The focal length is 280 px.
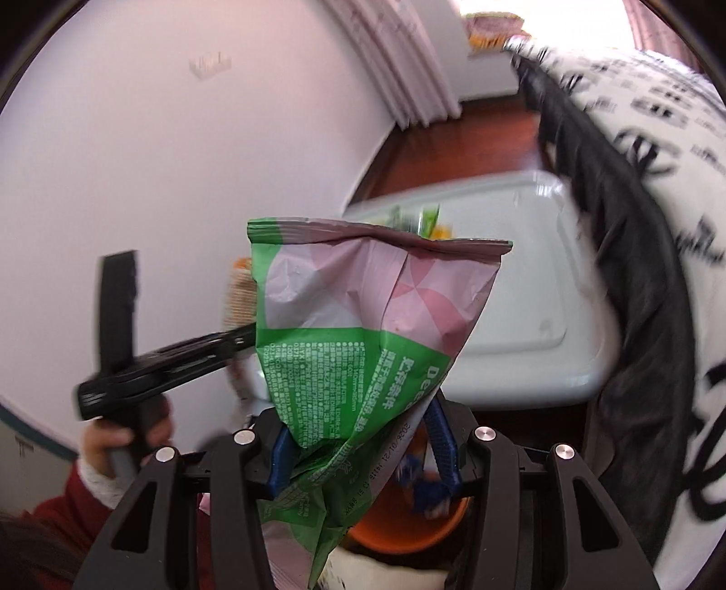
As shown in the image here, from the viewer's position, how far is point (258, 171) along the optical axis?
0.865 m

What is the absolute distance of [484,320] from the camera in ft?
1.209

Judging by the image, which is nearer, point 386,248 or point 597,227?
point 386,248

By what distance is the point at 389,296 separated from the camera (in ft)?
0.269

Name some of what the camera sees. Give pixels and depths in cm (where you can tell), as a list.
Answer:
- white box (522, 308): 34.7 cm
- orange bowl (408, 522)

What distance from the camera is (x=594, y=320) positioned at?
27.6 cm

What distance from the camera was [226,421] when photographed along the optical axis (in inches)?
31.68

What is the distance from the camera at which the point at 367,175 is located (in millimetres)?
1435

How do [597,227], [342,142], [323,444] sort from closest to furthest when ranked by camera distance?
1. [323,444]
2. [597,227]
3. [342,142]

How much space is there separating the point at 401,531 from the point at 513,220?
60.8 centimetres

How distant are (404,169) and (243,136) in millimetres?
969

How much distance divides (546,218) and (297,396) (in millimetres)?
504

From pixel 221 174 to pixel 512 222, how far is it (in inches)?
33.58

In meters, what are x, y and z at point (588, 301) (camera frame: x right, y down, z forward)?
(0.307, -0.017, 0.294)

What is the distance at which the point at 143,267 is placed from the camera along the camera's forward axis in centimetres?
57.1

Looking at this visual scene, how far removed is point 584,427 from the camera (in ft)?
1.402

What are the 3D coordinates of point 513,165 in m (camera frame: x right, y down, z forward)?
(0.701, -0.706, 1.056)

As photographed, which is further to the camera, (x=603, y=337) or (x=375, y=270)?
(x=603, y=337)
